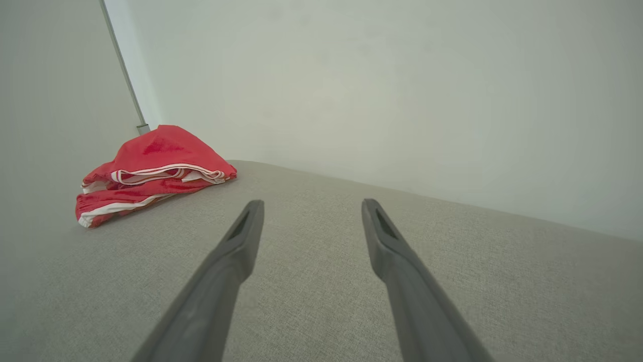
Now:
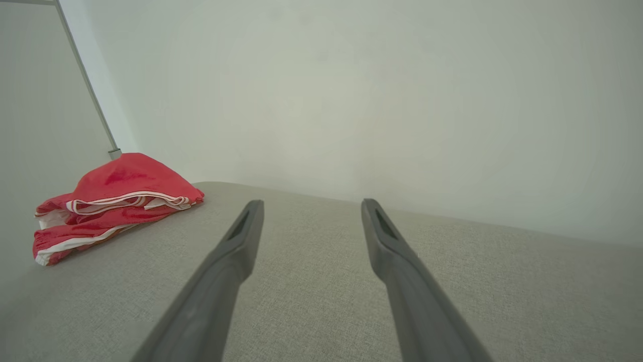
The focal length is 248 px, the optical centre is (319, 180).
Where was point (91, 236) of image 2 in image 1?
[132, 202]
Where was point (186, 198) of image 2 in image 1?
[222, 172]
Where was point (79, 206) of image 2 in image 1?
[123, 176]
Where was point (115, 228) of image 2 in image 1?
[155, 196]
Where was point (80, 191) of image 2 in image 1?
[121, 160]
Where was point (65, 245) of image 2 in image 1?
[108, 209]
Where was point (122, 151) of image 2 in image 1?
[150, 127]
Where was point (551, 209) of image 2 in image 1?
[584, 207]
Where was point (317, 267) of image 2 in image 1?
[356, 243]
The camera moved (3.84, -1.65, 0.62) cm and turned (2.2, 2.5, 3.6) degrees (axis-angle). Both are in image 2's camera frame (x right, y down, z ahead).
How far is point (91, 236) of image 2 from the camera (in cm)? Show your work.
Match in image 1: (132, 202)
Lens distortion: too large to triangulate
Depth ≈ 36.7 cm
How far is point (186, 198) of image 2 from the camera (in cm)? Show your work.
Match in image 1: (222, 172)
Lens distortion: small
Without the rotation = (222, 172) rotated by (-2.2, -2.5, -3.6) degrees = (209, 188)
Shift in x = 209 - 186 = 23 px
Pixels from centre = 209 - 319 = -110 px
Depth = (focal length * move right - pixels from centre * move ahead) / shift = (248 * 3.84 - (-110) * 0.62) / 23 = (952.32 - (-68.2)) / 23 = 1020.52 / 23 = 44.4 cm
